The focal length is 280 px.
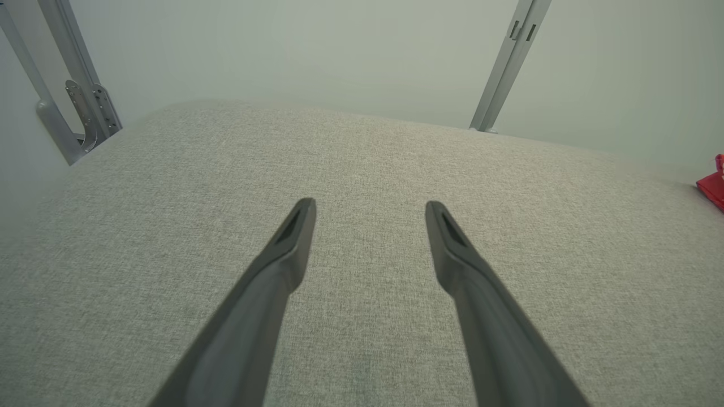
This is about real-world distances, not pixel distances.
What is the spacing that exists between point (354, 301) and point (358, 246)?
1.75 inches

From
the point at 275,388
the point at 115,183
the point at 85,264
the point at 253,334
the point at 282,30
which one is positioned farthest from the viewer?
the point at 282,30

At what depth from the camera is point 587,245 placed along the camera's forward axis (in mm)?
246

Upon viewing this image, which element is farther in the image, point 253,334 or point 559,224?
point 559,224

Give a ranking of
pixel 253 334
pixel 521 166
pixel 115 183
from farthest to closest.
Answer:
pixel 521 166, pixel 115 183, pixel 253 334

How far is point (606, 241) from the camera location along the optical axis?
253 millimetres

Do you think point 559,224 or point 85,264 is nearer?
point 85,264

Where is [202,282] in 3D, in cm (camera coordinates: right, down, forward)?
(-10.4, 5.6, 18.0)

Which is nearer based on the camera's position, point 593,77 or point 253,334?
point 253,334

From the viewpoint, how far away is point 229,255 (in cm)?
19.7

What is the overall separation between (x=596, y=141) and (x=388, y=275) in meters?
0.843

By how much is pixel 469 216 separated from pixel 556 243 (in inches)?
3.11

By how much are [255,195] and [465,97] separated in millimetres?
596

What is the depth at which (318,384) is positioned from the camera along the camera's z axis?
0.150 m

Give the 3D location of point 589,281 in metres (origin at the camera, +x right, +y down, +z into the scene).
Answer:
(0.185, 0.068, 0.217)

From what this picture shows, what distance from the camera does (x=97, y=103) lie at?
2.068ft

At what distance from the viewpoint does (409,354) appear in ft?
0.541

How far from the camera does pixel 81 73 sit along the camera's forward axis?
570 millimetres

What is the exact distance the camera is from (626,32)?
21.95 inches

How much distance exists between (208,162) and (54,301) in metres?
0.154

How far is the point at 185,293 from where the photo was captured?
0.174 m

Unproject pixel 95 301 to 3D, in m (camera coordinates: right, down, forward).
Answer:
(-0.162, 0.064, 0.162)

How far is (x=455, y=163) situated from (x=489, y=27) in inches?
16.96
